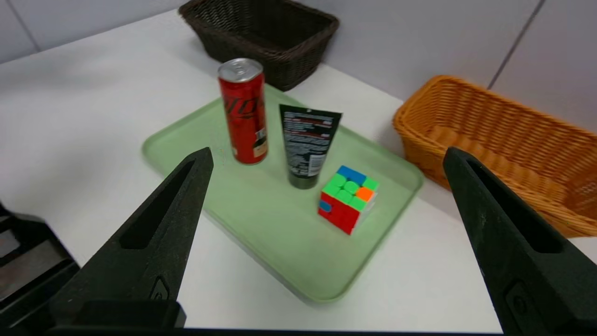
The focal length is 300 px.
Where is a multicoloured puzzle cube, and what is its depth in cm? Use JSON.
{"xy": [349, 192], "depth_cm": 37.3}
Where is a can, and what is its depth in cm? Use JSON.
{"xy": [241, 78], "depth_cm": 36.5}
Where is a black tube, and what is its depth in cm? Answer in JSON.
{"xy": [309, 125], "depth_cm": 37.3}
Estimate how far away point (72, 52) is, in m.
0.658
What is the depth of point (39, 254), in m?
0.358
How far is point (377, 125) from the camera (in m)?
0.555
